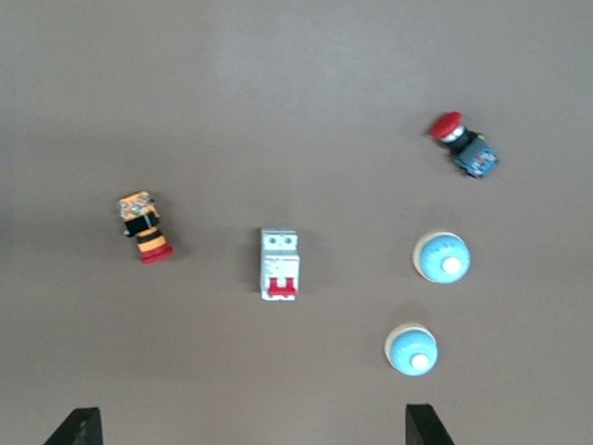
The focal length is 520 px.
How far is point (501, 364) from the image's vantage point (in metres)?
0.688

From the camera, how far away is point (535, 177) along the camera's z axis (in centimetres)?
62.8

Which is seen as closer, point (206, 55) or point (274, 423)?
point (206, 55)

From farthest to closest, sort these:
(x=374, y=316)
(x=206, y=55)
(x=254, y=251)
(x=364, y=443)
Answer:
(x=364, y=443) → (x=374, y=316) → (x=254, y=251) → (x=206, y=55)

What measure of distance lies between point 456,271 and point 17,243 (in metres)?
0.503

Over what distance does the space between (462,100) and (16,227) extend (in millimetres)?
525

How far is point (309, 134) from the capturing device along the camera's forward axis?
58.4cm

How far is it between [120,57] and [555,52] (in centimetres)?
48.6

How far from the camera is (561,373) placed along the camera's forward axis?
70.3 centimetres

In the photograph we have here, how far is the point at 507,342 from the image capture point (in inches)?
26.78

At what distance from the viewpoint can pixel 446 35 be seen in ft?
1.886

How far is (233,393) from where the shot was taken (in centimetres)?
65.0

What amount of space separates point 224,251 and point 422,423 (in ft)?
1.592

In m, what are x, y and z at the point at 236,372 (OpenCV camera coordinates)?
(-0.076, 0.189, 0.643)

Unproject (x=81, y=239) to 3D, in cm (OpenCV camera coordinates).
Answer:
(-24.5, 2.0, 58.0)

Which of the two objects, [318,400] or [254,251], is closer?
[254,251]

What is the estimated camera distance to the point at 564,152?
625 millimetres

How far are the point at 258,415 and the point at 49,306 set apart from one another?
0.958 feet

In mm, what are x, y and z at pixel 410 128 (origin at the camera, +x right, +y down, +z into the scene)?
(131, -109, 596)

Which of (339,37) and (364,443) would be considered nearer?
(339,37)

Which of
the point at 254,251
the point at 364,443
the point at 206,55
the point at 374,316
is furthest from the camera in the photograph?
the point at 364,443

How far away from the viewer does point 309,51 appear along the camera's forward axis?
1.843 ft

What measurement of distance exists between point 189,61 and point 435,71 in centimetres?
27.3
